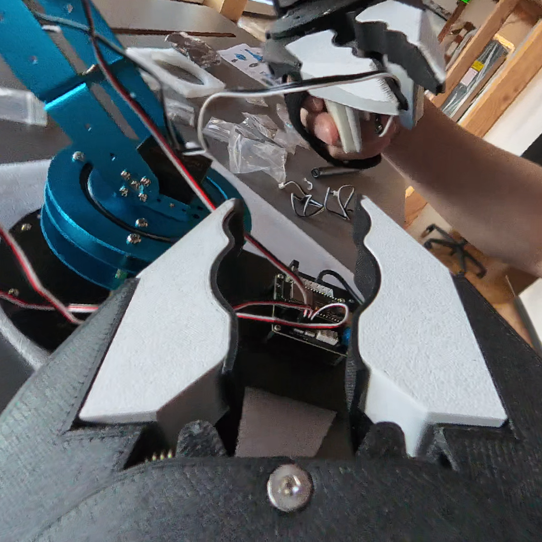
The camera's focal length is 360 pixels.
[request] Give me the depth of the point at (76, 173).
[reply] Roughly 20.9 centimetres from the viewpoint.
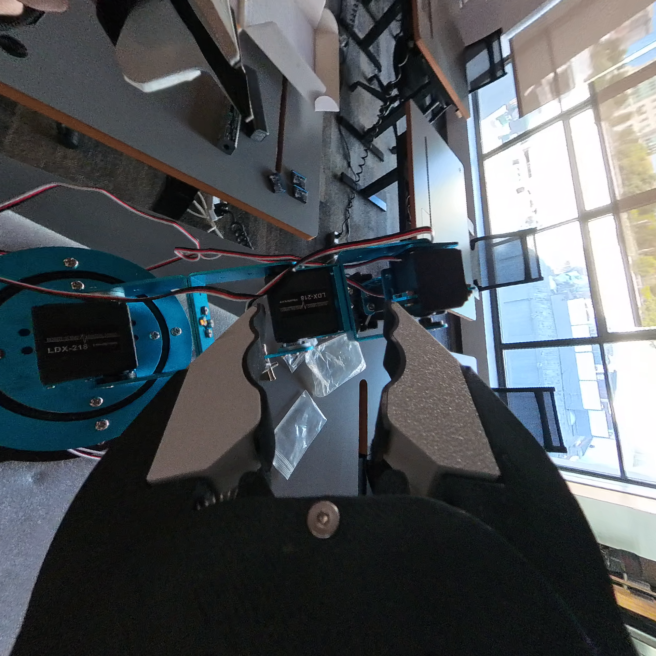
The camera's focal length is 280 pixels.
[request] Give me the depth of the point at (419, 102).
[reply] Roughly 208.1 centimetres from the viewpoint.
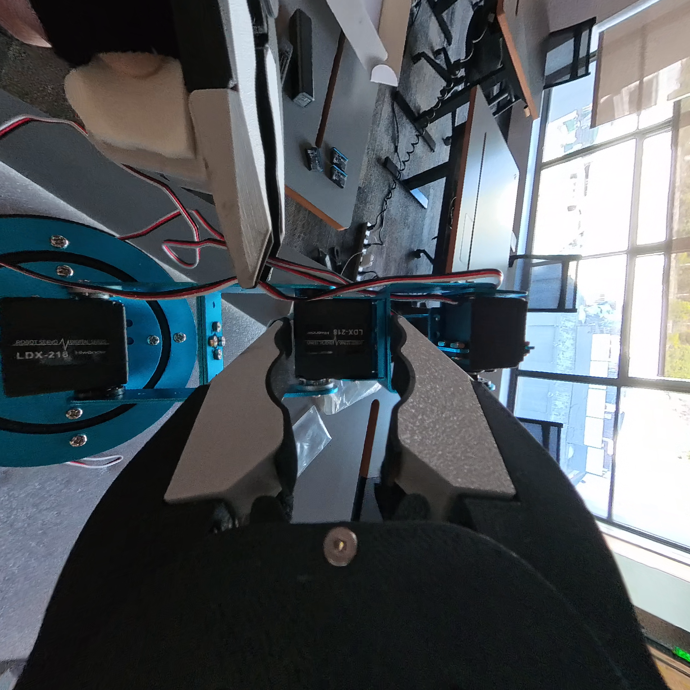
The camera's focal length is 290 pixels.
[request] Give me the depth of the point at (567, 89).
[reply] Roughly 336.2 centimetres from the viewpoint.
